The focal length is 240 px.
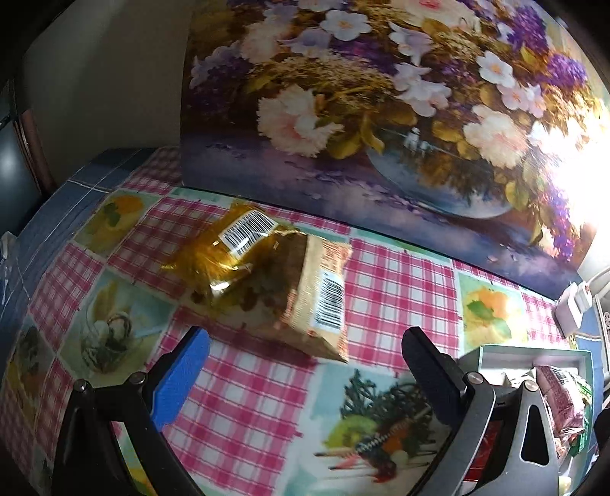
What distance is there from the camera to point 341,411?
0.454ft

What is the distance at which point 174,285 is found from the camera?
0.624 feet

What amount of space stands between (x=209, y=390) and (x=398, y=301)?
0.172 m

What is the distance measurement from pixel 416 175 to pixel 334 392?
203 mm

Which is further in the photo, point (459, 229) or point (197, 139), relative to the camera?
point (197, 139)

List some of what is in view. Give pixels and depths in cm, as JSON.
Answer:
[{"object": "big flower painting", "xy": [381, 114], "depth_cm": 17.4}, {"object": "barcode", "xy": [316, 301], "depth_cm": 14.8}]

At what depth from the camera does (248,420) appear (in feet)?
0.429

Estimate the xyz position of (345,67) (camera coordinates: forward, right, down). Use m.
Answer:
(0.156, 0.039, -0.177)

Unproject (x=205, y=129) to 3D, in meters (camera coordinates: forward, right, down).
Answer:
(0.227, -0.117, -0.156)

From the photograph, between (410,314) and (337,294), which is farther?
(410,314)

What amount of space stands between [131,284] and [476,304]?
1.169 ft

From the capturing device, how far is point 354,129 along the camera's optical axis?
0.625 ft

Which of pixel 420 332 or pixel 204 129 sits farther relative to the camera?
pixel 204 129

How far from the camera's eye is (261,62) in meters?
0.169

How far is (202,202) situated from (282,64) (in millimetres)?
184

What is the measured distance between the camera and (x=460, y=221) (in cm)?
20.5

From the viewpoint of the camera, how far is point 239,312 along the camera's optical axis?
181mm

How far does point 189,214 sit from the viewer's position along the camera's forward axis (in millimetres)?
248
